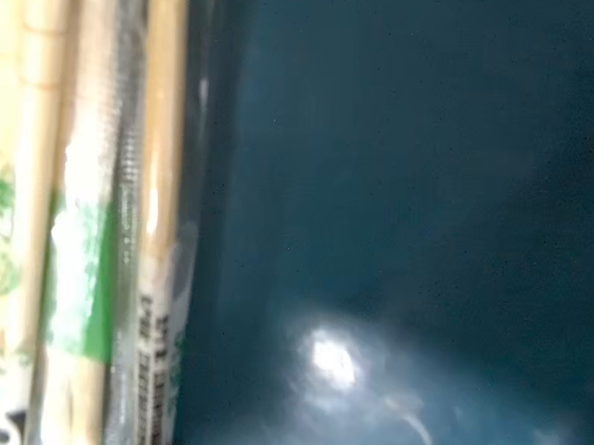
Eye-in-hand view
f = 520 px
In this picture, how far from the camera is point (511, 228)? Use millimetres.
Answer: About 81 millimetres.
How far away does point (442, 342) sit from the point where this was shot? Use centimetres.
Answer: About 9 centimetres.
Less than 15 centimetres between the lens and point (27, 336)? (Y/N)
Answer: Y.
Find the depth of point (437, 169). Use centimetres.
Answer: About 8 centimetres.
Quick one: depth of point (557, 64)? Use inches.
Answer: About 3 inches.
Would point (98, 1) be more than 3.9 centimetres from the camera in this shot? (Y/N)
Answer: Y.
